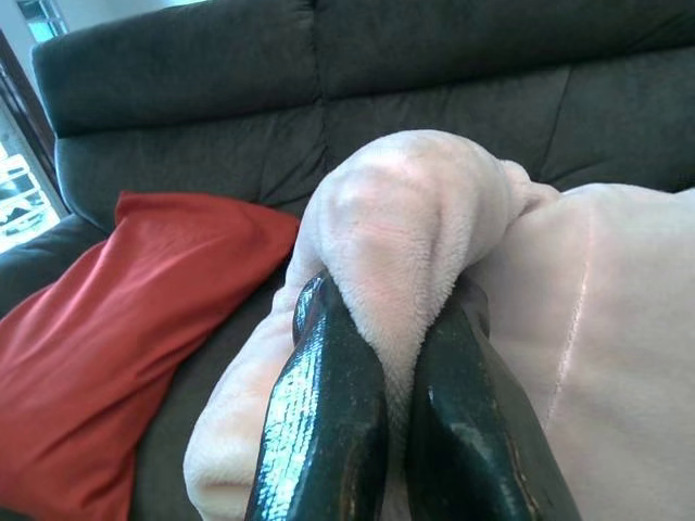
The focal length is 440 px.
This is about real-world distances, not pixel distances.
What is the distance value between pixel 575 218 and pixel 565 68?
0.707 meters

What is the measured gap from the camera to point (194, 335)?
0.649 meters

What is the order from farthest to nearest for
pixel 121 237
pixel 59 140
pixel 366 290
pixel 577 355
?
1. pixel 59 140
2. pixel 121 237
3. pixel 577 355
4. pixel 366 290

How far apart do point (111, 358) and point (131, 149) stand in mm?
553

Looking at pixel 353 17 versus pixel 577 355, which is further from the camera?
pixel 353 17

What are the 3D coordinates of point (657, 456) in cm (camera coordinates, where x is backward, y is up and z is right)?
(-9.0, -4.2, 6.3)

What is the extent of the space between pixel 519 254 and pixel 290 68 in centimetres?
81.4

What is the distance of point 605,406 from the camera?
94mm

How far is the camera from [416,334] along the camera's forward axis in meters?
0.063

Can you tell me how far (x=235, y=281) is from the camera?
73.7cm

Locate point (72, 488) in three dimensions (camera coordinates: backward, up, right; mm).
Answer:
(-467, -253, -302)

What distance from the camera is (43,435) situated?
48.5cm

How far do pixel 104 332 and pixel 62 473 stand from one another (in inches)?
7.28

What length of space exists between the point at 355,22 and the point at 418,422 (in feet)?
2.691

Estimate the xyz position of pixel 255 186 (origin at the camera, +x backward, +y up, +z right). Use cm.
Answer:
(-88.0, 13.8, -19.4)

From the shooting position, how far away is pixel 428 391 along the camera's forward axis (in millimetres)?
57

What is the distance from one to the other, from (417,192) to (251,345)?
67mm

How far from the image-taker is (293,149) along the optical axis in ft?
2.840

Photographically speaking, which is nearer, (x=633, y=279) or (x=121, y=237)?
(x=633, y=279)

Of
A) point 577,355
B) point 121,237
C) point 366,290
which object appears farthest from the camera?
point 121,237

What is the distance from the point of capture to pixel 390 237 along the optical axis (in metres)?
0.067

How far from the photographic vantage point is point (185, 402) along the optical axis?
0.585 meters

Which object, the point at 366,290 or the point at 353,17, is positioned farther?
the point at 353,17
